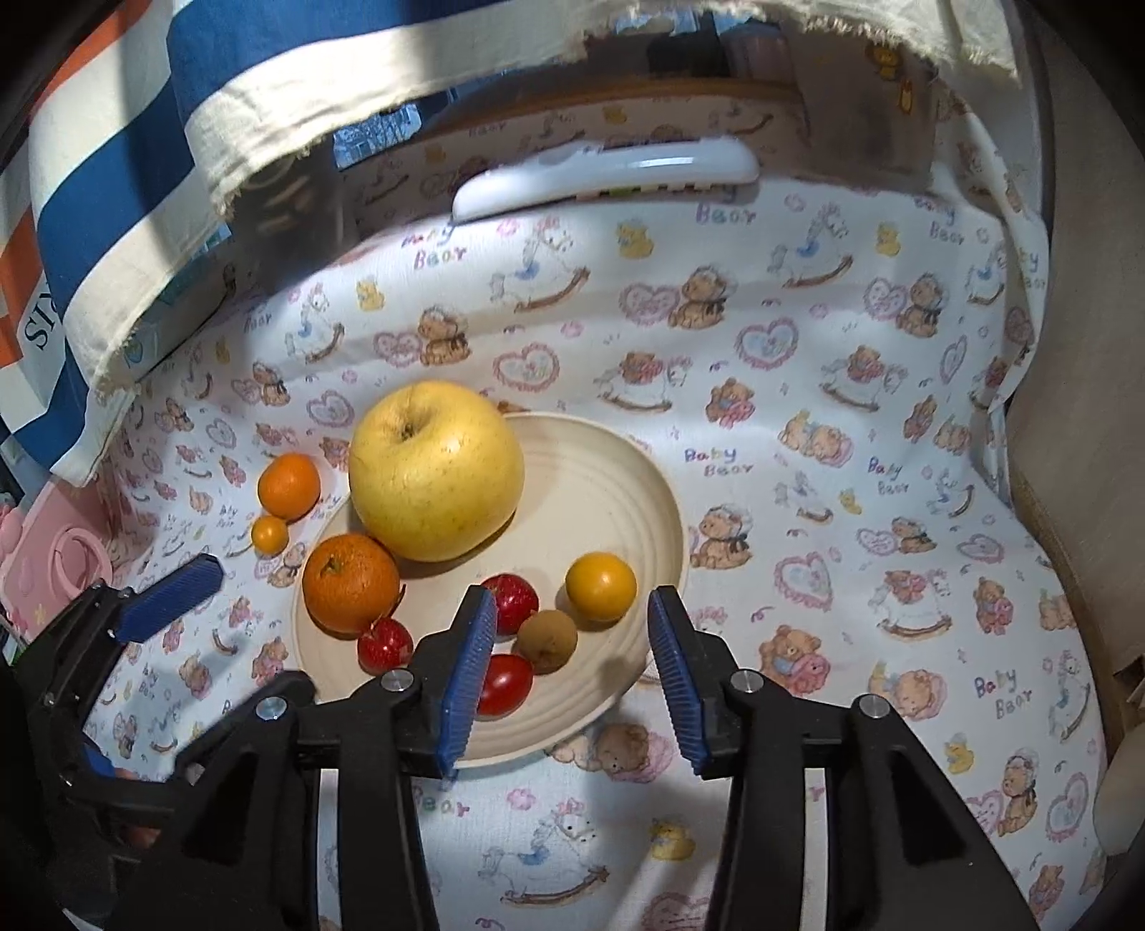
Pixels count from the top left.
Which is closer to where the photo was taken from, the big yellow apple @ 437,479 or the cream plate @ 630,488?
big yellow apple
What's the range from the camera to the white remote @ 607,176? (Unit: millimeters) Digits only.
151
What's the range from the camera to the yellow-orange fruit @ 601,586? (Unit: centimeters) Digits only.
16.4
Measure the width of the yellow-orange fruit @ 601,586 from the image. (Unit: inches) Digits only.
1.1
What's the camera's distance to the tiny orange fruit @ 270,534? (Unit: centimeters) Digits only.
24.4
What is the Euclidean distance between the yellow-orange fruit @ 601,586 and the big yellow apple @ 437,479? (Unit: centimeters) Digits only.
7.8
